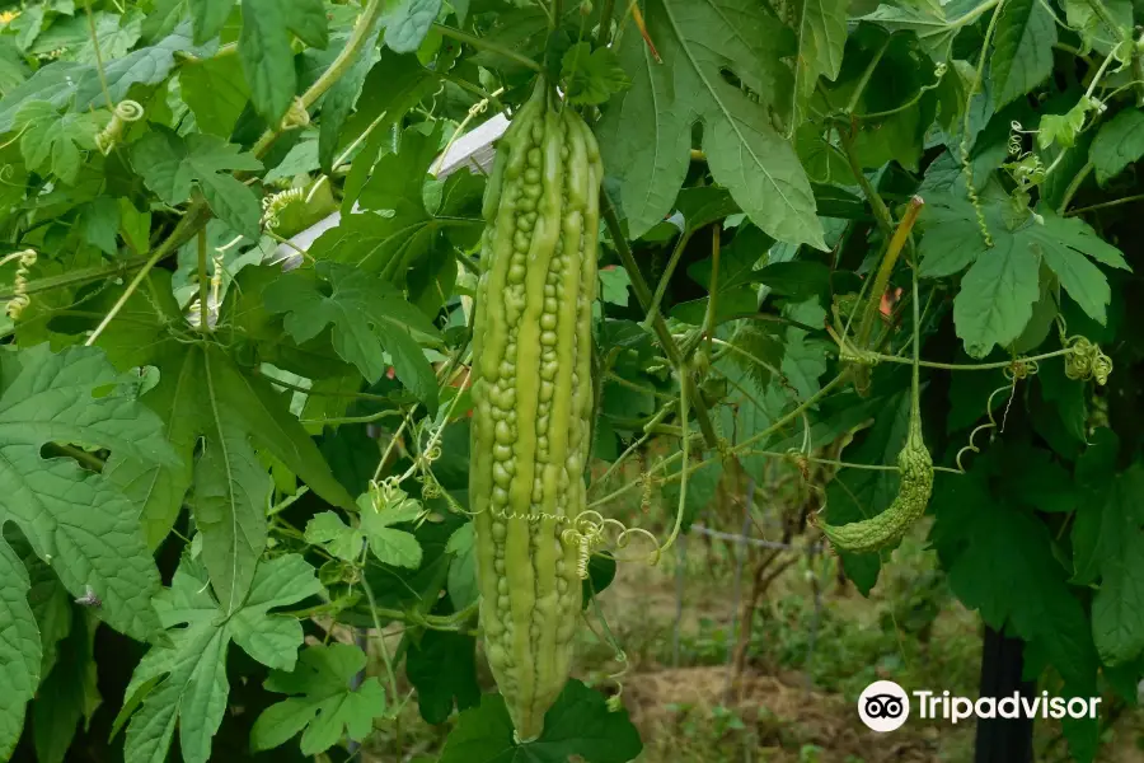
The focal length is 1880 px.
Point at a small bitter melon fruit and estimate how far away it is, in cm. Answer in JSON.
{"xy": [898, 508], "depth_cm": 89.7}
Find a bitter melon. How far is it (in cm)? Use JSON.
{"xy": [535, 397], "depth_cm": 73.6}
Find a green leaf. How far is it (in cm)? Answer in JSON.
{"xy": [225, 459], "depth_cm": 83.3}
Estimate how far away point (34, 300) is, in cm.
84.6
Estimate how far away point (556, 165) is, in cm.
74.0
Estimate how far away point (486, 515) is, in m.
0.76
